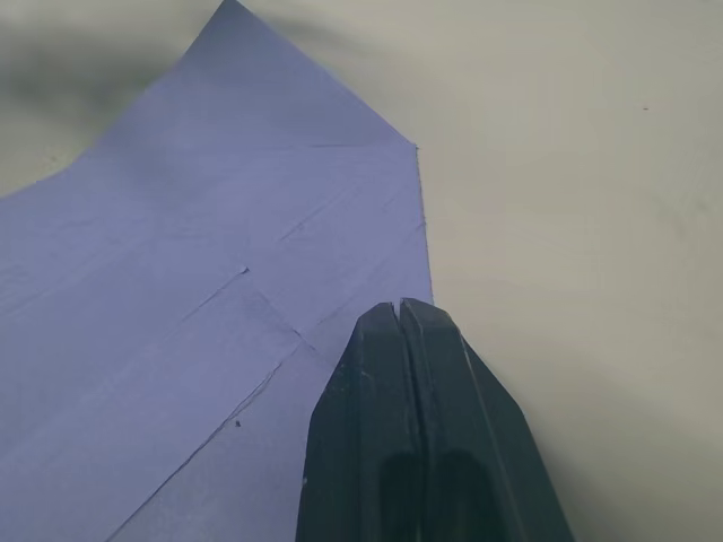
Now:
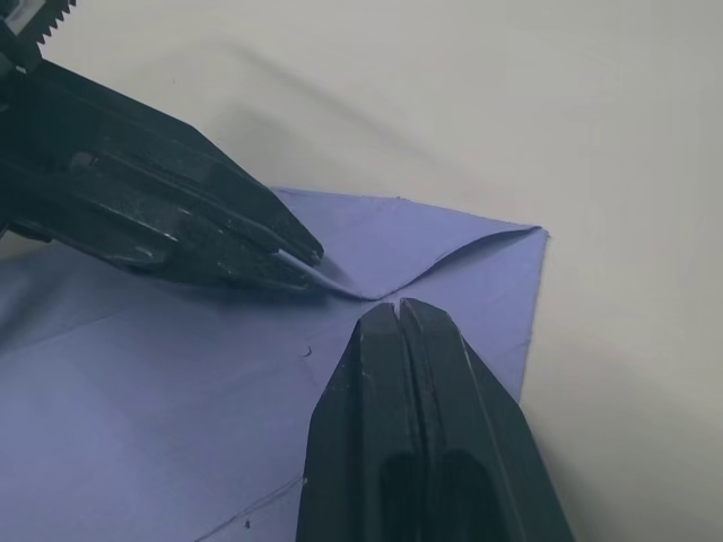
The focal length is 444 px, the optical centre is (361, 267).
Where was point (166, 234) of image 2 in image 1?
moved
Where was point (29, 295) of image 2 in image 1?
out of view
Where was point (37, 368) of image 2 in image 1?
out of view
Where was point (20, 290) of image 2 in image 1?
out of view
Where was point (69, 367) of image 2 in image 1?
out of view
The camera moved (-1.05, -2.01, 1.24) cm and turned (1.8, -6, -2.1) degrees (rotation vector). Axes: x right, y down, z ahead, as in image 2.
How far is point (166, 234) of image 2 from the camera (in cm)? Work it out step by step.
Same point in image 1: it moved, so can't triangulate
Depth by eye ≈ 8.6 cm
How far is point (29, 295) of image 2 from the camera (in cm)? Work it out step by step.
Same point in image 1: out of view, so can't triangulate
Depth by eye ≈ 11.0 cm
